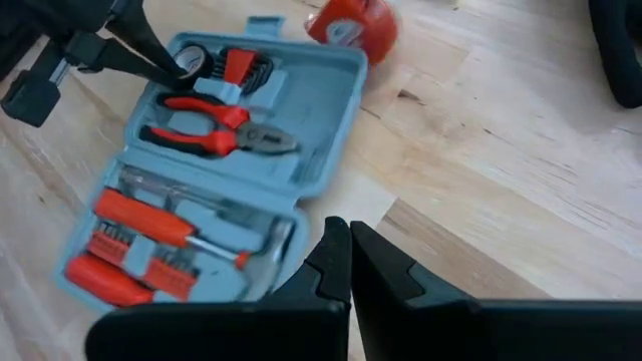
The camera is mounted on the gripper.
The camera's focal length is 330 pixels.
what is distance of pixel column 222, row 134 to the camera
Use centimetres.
Roughly 27 cm.

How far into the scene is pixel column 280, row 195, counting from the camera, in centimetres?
Roughly 24 cm.

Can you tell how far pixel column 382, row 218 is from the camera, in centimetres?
Roughly 23 cm.

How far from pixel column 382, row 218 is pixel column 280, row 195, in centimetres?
Roughly 8 cm.

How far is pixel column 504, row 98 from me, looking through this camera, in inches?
Roughly 9 in.

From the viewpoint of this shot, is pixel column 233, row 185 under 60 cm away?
Yes.

